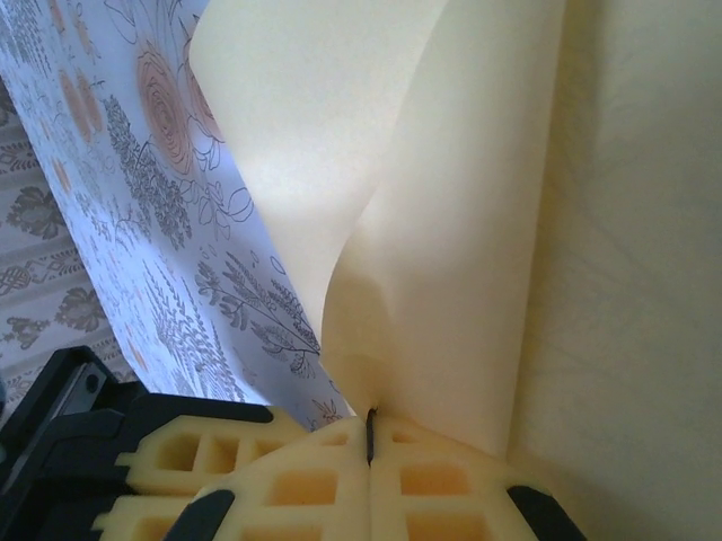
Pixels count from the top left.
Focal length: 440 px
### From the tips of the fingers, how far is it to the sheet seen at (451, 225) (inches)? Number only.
2.1

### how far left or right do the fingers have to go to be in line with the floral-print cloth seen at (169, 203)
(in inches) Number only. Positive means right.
-3.1

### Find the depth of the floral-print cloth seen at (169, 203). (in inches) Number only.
6.9

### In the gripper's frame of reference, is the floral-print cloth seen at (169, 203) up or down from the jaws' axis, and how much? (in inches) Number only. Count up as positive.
0.9

